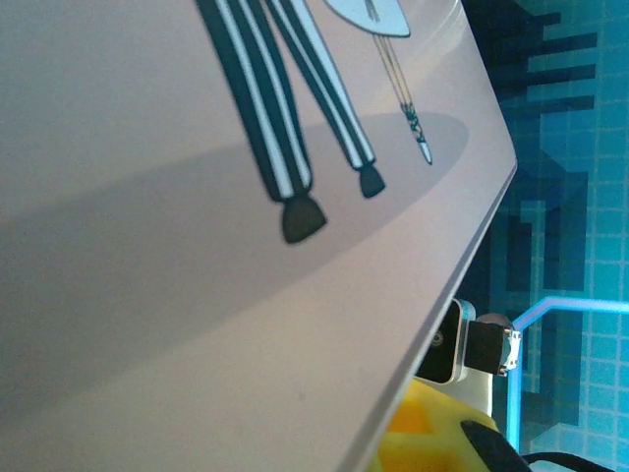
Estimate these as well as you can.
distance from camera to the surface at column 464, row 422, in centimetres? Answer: Approximately 6.1 cm.
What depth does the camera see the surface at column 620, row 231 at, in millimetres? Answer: Approximately 536 mm.
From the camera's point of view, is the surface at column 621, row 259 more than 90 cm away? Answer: Nope.
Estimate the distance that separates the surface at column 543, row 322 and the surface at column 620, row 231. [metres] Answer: Approximately 0.167 m.
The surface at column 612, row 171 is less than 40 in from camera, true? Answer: Yep.
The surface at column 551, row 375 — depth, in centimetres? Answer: Approximately 57.9 cm.
